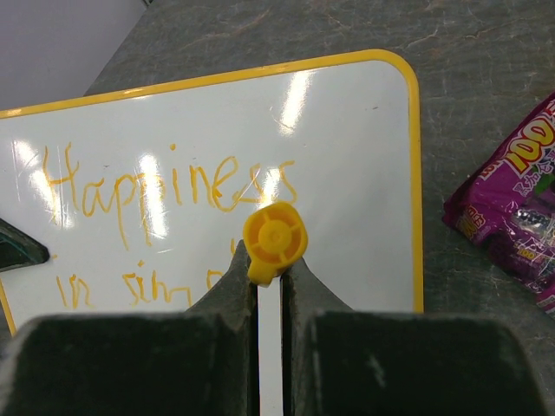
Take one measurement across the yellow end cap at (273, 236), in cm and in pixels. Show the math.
True span ≈ 1.5 cm
Edge pixels: (250, 257), (299, 216)
Apparent span = √((299 − 250)² + (257 − 216)²) = 64 px
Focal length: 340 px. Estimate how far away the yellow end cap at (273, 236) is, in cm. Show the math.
Distance from the camera = focal length × true span / apparent span = 340 × 1.5 / 64 = 8.0 cm
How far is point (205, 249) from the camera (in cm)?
24.7
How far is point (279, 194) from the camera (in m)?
0.224
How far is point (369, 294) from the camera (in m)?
0.217
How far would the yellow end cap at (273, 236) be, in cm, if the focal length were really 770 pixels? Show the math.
Distance from the camera = focal length × true span / apparent span = 770 × 1.5 / 64 = 18.0 cm
